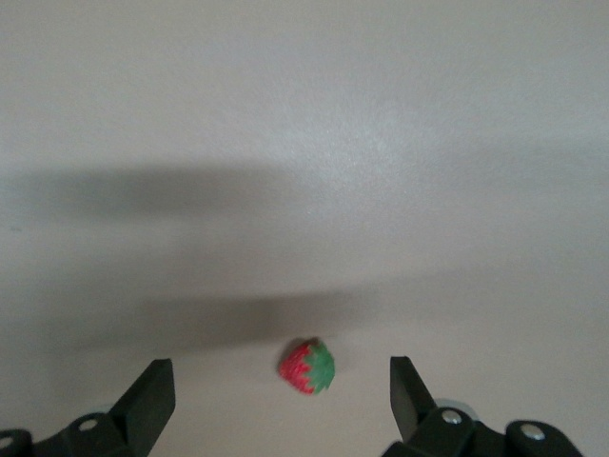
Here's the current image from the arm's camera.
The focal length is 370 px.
The strawberry located at [307, 368] — how far ahead of the fingertips along the approach axis? Use centimetres.
Answer:
5.3 cm
can u tell if the strawberry located at [307, 368] is left or right of gripper
Answer:
right
